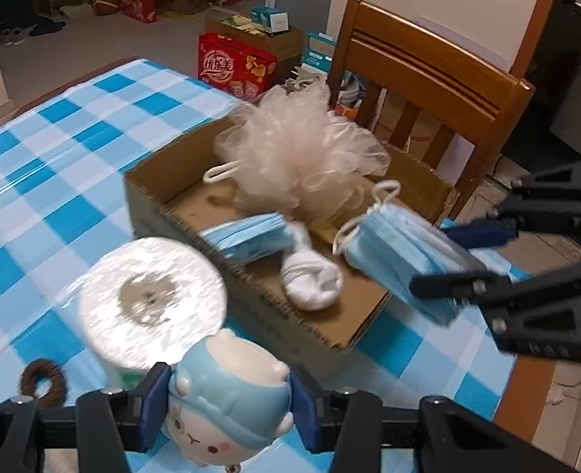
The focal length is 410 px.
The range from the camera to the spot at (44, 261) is 37 cm.
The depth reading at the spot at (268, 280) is 38 cm.
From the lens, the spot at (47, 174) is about 45 cm away.
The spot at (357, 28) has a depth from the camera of 74 cm.
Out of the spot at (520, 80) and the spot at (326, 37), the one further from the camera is the spot at (326, 37).
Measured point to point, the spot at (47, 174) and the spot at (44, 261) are 15 cm apart.
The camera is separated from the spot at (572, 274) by 16 cm.
